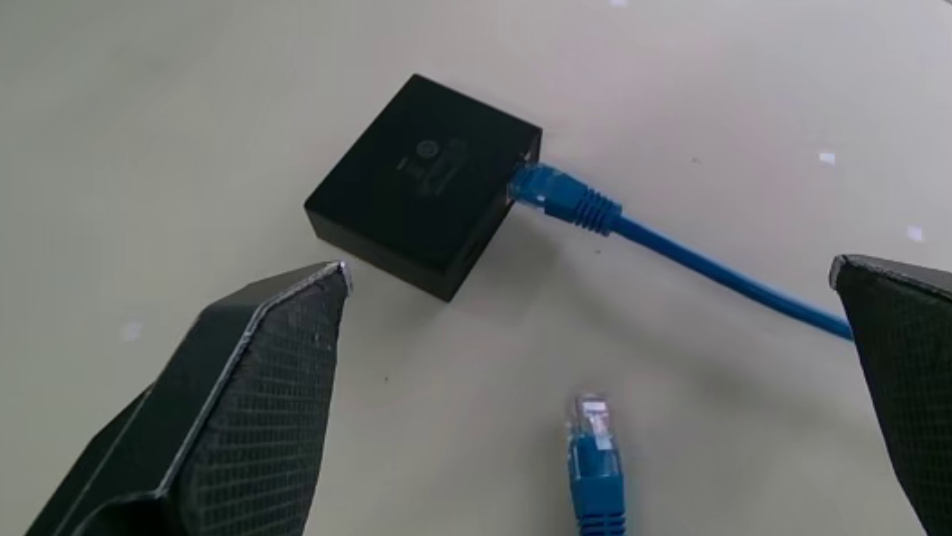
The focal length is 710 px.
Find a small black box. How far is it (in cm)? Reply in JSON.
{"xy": [415, 203], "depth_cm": 18.2}
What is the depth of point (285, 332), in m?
0.078
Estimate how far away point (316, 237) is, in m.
0.193
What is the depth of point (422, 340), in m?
0.180
